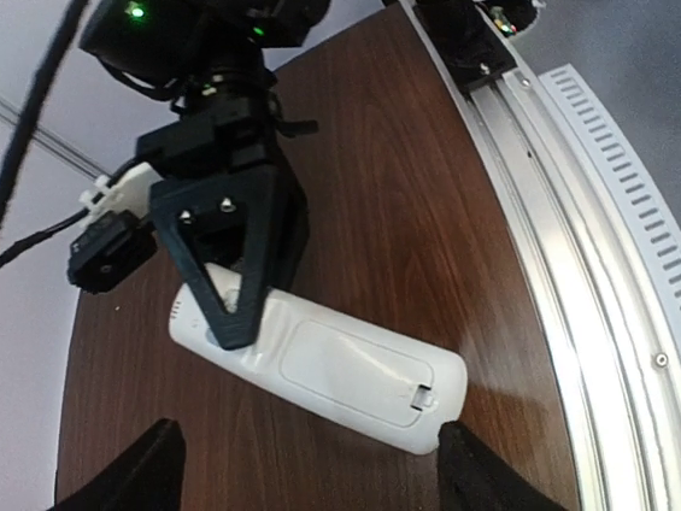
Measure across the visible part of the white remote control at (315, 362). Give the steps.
Real span ≈ 4.3 cm
Opposite edges: (300, 405), (334, 311)
Span in pixels = √((334 − 300)² + (405 − 311)²) = 100 px
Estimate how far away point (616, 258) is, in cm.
23.3
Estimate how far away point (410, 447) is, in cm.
14.2
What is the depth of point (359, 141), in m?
0.43
